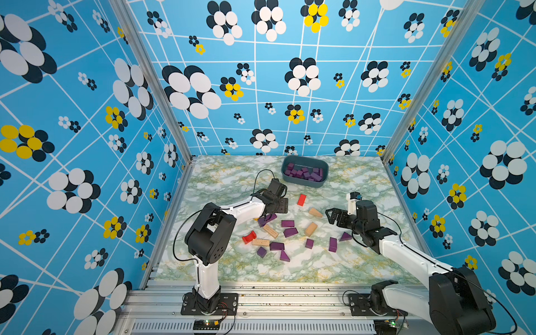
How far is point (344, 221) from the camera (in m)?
0.794
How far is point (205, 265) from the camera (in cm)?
51.7
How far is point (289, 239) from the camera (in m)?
0.914
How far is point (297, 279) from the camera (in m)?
0.810
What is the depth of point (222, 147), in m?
1.223
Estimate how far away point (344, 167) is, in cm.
117.9
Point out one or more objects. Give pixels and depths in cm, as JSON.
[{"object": "red brick", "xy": [301, 198], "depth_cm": 104.4}, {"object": "natural wood wedge", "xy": [313, 211], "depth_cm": 97.7}, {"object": "purple cube", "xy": [310, 243], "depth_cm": 88.0}, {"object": "natural wood brick", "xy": [311, 227], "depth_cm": 92.9}, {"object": "teal storage bin", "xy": [306, 172], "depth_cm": 112.3}]
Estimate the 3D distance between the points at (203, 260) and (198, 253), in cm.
2.1
